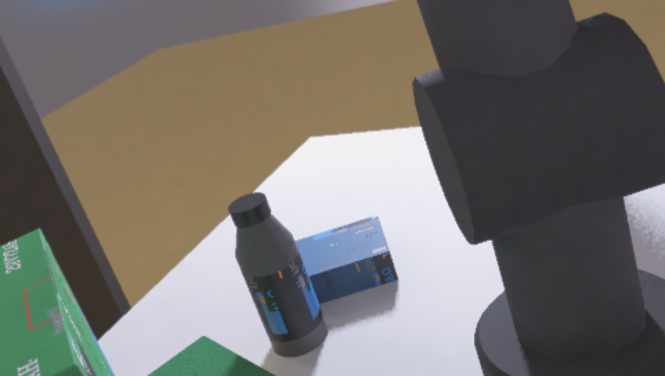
Camera-wise, the surface at (635, 53) or the surface at (369, 281), which is closer?
A: the surface at (635, 53) B: the surface at (369, 281)
A
Please estimate how far the box at (347, 259) lies from the bottle at (277, 278).
A: 2.0 inches B: 7.4 inches C: 3.8 inches
C
need distance the surface at (29, 202) to the surface at (509, 277)
A: 69.4 inches B: 34.9 inches
A
Checking: how far is the surface at (232, 232) from my camera right now?
A: 53.9 inches B: 88.5 inches C: 20.0 inches D: 32.8 inches
D
